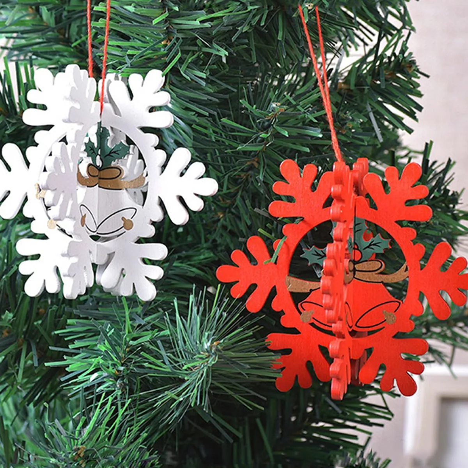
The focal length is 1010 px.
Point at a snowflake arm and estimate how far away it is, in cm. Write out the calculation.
Position in the image: (59, 181)
Opposite edges: (56, 220), (61, 142)
Apparent size = √((61 - 56)² + (220 - 142)²) = 78 px
True size ≈ 2.7 cm
Depth = focal length · true size / apparent size = 1010 · 2.7 / 78 = 35.0 cm
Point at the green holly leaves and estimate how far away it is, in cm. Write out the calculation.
Position in the image: (358, 245)
Opposite edges: (301, 257), (389, 239)
Apparent size = √((389 - 301)² + (257 - 239)²) = 90 px
True size ≈ 3.3 cm
Depth = focal length · true size / apparent size = 1010 · 3.3 / 90 = 37.0 cm
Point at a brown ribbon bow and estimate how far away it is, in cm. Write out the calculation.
Position in the image: (354, 272)
Opposite edges: (287, 285), (407, 269)
Apparent size = √((407 - 287)² + (285 - 269)²) = 121 px
True size ≈ 4.5 cm
Depth = focal length · true size / apparent size = 1010 · 4.5 / 121 = 37.6 cm
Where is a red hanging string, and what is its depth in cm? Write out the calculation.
Position in the image: (320, 82)
Opposite edges: (299, 4), (339, 160)
Apparent size = √((339 - 299)² + (160 - 4)²) = 161 px
True size ≈ 5.7 cm
Depth = focal length · true size / apparent size = 1010 · 5.7 / 161 = 35.8 cm
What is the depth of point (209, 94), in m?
0.380
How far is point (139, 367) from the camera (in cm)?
35.2
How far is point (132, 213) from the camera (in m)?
0.371
